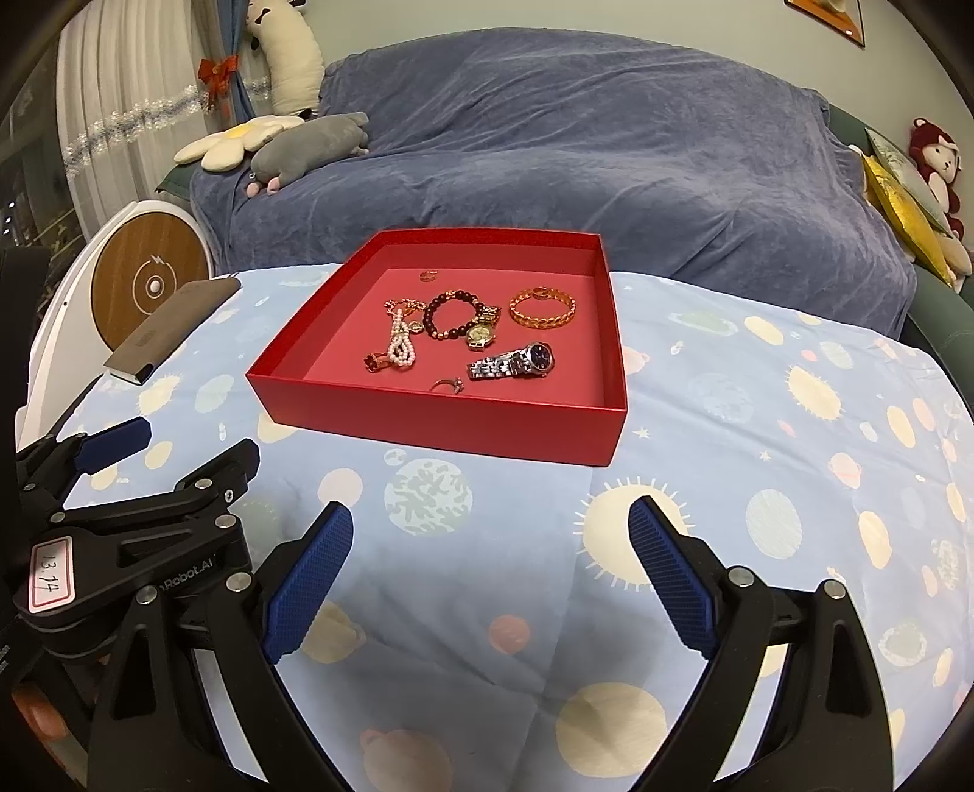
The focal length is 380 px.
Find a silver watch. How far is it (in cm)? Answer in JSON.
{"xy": [532, 361], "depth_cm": 26.1}
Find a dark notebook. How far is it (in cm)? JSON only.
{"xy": [194, 303], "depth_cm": 39.0}
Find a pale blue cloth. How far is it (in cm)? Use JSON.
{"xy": [492, 592], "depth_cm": 16.6}
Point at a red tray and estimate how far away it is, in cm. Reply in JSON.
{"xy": [590, 388], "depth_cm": 25.8}
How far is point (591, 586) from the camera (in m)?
0.163
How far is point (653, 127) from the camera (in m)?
0.820
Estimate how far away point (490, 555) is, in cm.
18.0
